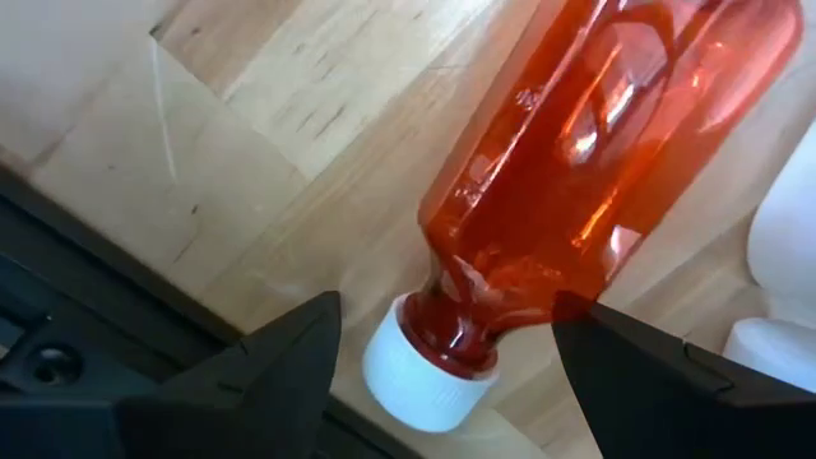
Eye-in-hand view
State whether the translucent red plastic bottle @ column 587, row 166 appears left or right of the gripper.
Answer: right
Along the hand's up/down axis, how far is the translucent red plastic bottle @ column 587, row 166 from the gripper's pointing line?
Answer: up 3.9 centimeters
